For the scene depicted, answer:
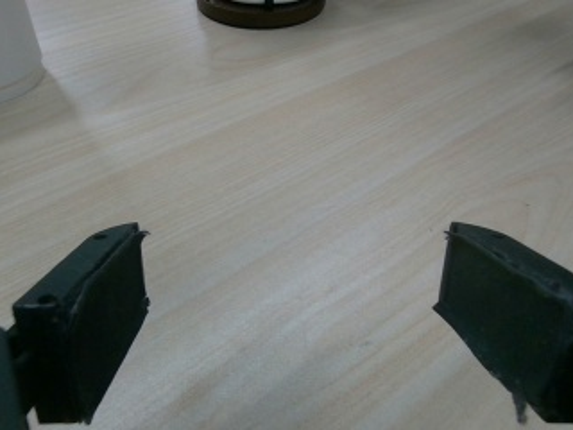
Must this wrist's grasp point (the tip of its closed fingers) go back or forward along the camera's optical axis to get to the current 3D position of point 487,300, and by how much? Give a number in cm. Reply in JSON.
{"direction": "back", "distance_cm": 3.1}

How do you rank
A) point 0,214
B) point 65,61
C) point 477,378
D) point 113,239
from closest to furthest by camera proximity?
1. point 113,239
2. point 477,378
3. point 0,214
4. point 65,61

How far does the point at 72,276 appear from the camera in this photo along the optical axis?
6.7 centimetres

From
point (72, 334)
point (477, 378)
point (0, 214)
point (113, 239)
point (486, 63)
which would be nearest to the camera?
point (72, 334)

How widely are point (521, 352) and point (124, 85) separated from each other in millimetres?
231

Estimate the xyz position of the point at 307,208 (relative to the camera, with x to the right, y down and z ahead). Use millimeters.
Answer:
(8, -3, 167)

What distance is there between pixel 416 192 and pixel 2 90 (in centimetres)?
22.7

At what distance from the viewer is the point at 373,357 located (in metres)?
0.126

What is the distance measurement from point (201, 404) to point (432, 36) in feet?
0.949

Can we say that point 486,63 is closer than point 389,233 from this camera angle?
No

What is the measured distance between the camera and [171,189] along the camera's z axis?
0.559ft

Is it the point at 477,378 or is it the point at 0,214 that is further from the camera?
the point at 0,214

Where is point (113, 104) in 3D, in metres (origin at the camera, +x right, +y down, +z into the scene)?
(-0.098, -0.062, 0.212)

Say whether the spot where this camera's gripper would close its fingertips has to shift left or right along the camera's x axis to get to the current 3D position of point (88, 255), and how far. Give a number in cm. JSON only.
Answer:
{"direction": "left", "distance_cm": 4.2}

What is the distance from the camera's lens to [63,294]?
0.062 meters

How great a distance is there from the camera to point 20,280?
5.28 inches

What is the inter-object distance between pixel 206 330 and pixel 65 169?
10.9 centimetres

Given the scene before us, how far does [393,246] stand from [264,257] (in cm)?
5.2

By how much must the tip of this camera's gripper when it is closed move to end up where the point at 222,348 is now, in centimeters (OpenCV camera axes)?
(-2.3, 3.7, 1.1)

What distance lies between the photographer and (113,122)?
0.200m

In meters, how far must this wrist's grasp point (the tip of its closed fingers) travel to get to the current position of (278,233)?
0.045

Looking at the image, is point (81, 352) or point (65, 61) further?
point (65, 61)

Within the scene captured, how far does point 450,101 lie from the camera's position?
0.762 ft

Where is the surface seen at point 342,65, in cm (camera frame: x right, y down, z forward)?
(3.6, -9.7, 25.3)

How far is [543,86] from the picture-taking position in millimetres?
250

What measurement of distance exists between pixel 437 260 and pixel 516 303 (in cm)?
8.2

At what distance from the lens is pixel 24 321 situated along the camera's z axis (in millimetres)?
59
